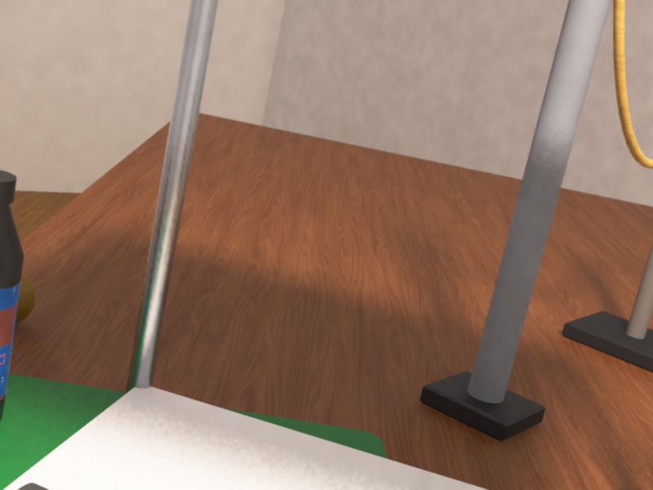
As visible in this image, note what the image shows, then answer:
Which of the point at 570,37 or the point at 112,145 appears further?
the point at 112,145

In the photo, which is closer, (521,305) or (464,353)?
(521,305)

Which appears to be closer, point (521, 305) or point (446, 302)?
point (521, 305)

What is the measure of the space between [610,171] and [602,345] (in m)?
2.159

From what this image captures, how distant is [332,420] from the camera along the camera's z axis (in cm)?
67.1

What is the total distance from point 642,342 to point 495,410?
0.979ft

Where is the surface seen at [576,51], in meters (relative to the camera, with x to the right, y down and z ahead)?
(0.164, -0.126, 0.655)

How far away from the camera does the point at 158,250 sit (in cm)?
61.5

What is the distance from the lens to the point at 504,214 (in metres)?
1.498

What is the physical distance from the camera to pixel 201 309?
0.827 meters

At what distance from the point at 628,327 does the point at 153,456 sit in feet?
1.829

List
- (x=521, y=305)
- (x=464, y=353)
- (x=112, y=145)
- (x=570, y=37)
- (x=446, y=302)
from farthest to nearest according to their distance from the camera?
(x=112, y=145) > (x=446, y=302) > (x=464, y=353) > (x=521, y=305) > (x=570, y=37)

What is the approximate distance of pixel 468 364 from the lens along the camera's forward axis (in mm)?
830

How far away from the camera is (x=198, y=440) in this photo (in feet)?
1.923

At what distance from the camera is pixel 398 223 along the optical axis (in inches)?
50.81

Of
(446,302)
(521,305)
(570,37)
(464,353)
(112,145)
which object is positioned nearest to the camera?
(570,37)

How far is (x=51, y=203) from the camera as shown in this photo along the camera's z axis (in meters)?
3.763

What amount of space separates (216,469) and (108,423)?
0.074 metres

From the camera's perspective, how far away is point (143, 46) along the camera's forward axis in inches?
155.88

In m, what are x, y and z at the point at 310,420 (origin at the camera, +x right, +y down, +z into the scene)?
(-0.011, 0.116, 0.662)

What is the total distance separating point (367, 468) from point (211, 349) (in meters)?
0.195

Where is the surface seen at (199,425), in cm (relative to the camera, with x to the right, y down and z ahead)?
(-7.7, 10.9, 60.5)

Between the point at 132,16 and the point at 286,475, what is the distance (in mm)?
3553
